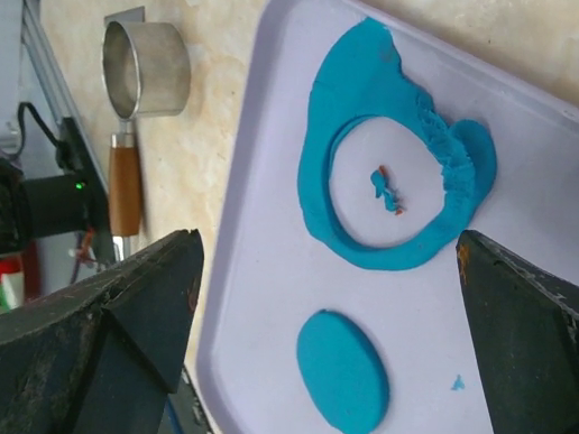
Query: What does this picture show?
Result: It shows a pale tray holding flattened blue-teal dough-like material, with a metal ring-shaped cutter and a wooden-handled tool lying beside it.
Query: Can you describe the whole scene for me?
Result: Two dark gripper fingers reach in over a pale tray that sits on a beige, stone-look surface. Pieces of soft blue-teal material lie on the tray, and a metal cutter and a tool with a wooden handle rest off to the left. Some blurry clutter is visible past the edge of the surface.
Query: how far do the fingers have to go forward to get to the small teal scrap at pixel <386, 188>
(Unit: mm) Leave out the unit.
Result: 46
Query: L/R offset to the small teal scrap at pixel <386, 188> from the tips? (Unit: mm) Leave out the unit. Use signs: + is right.
Result: 24
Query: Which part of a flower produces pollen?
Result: The anther, part of the stamen
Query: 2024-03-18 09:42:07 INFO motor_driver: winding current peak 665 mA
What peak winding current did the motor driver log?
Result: The logged peak winding current was 665 mA.
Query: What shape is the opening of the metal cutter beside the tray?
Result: Its opening is round.
